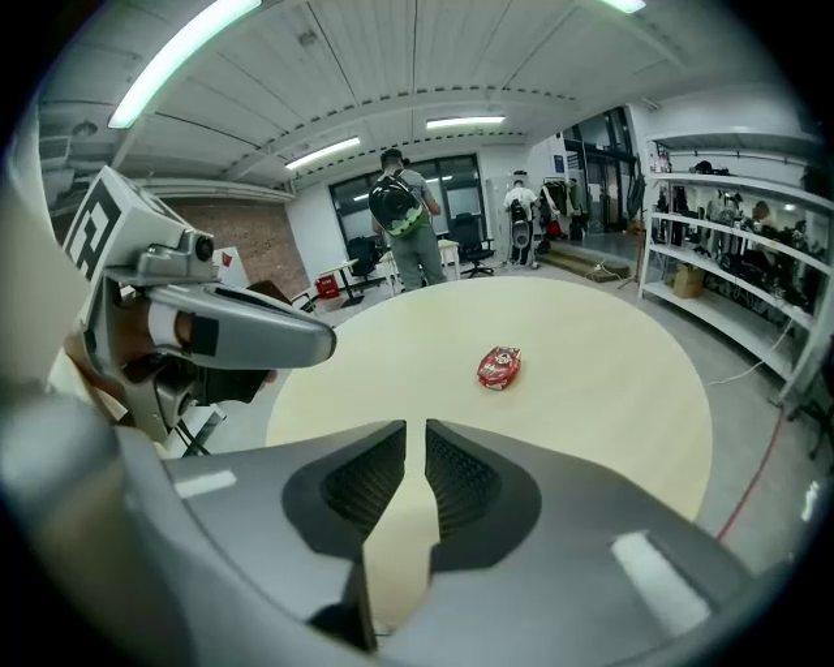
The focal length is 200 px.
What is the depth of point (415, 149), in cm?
346.5
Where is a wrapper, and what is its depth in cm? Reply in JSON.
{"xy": [501, 365], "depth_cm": 34.0}
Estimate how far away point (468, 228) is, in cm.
321.6
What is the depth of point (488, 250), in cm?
309.2
